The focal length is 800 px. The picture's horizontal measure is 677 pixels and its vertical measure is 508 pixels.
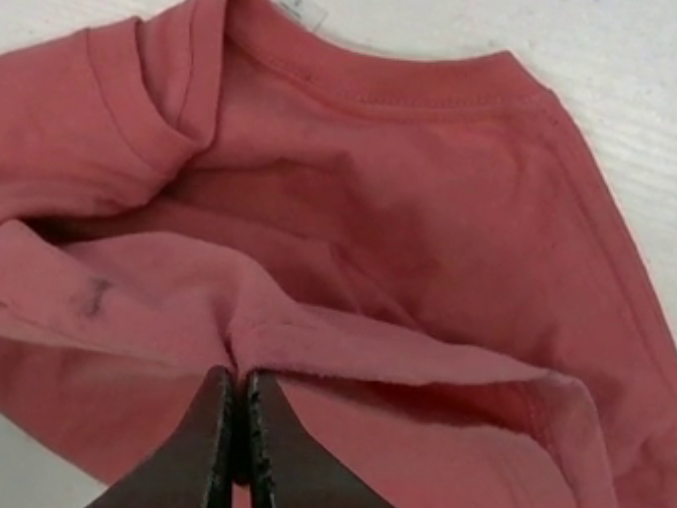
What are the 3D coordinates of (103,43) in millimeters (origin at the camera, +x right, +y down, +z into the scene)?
(-96, -86, 318)

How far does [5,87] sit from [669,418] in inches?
11.53

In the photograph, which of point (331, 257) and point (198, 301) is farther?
point (331, 257)

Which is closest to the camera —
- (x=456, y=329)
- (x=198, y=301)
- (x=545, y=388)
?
(x=198, y=301)

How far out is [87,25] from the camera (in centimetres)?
33.0

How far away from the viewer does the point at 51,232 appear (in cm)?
32.4

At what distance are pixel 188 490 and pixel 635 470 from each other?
0.26 m

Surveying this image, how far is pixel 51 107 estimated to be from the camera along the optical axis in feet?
1.04

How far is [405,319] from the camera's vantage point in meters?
0.31

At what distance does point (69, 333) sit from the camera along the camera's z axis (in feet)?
0.88

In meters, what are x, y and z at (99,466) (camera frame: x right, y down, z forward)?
(-0.104, 0.093, 0.336)

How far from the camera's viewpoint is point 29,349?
33.1cm

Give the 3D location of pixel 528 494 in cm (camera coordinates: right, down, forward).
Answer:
(6.7, 8.6, 28.9)

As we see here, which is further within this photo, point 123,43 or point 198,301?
point 123,43

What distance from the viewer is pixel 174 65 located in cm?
31.0

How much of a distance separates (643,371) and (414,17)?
0.16 metres

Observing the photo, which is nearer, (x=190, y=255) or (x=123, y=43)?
(x=190, y=255)

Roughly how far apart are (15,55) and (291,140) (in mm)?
127

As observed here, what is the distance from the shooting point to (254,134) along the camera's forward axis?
308 mm

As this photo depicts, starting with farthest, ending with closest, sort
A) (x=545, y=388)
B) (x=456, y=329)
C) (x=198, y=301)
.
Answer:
1. (x=456, y=329)
2. (x=545, y=388)
3. (x=198, y=301)

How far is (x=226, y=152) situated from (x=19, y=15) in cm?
11.7

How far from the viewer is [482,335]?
31.5 cm
